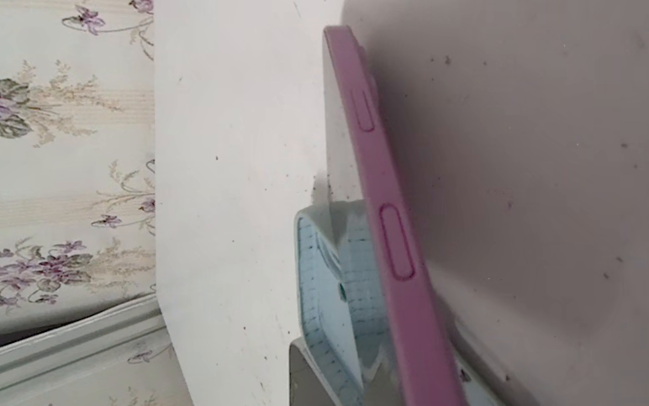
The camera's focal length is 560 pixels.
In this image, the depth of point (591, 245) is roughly 112 mm.
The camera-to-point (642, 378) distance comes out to 109 mm.
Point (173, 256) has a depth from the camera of 572 mm.
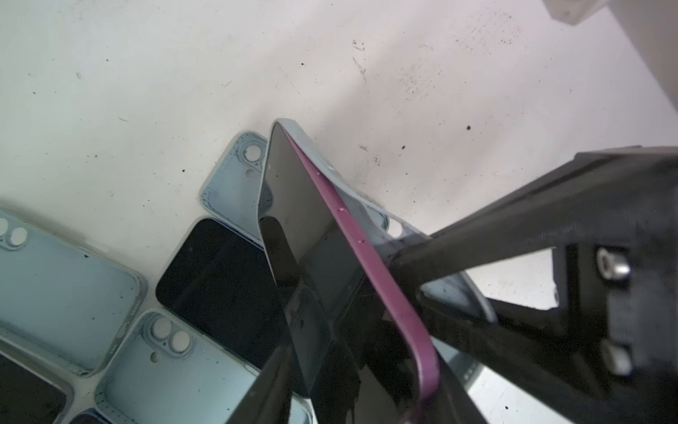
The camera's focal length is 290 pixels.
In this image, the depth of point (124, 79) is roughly 280 mm.
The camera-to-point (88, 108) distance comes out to 275 mm.
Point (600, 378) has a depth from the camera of 72 mm.
